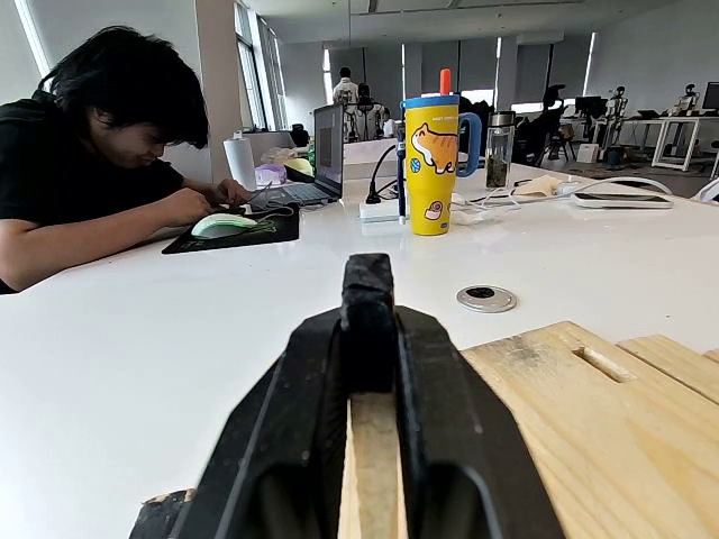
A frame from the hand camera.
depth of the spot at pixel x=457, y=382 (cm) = 6.4
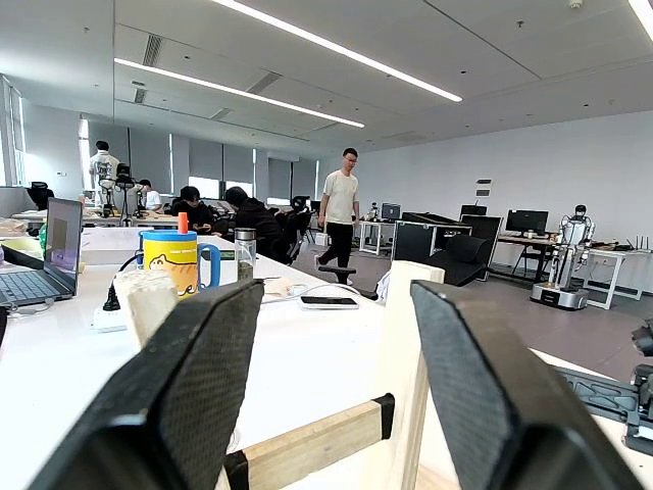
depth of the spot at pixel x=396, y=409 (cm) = 20.9
